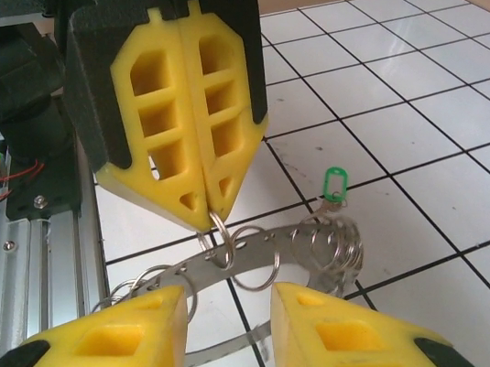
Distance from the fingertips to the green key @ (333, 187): 30.2 centimetres.
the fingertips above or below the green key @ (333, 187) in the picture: Below.
